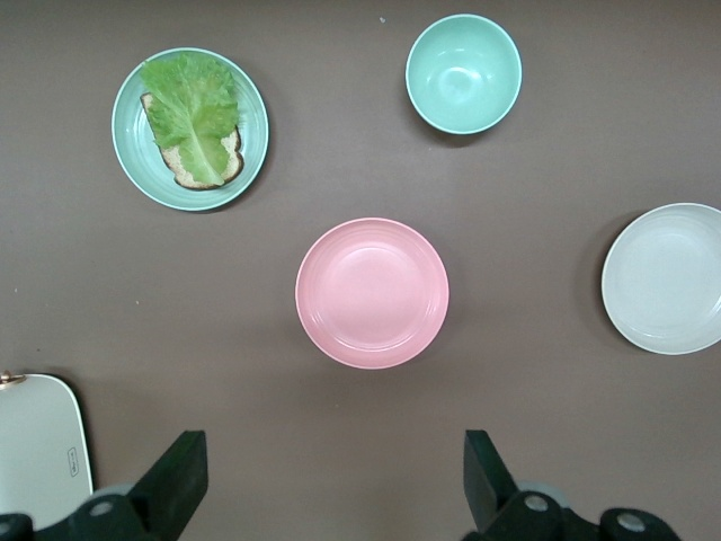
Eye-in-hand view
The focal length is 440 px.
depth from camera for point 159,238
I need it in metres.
Around 0.59 metres.
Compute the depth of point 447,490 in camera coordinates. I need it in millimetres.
Somewhere near 617 millimetres.
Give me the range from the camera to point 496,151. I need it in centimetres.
57 centimetres from the camera.
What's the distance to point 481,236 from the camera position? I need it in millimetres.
It's about 578 millimetres away.
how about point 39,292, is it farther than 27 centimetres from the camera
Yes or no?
Yes
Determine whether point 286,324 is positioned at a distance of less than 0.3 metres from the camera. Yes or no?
No
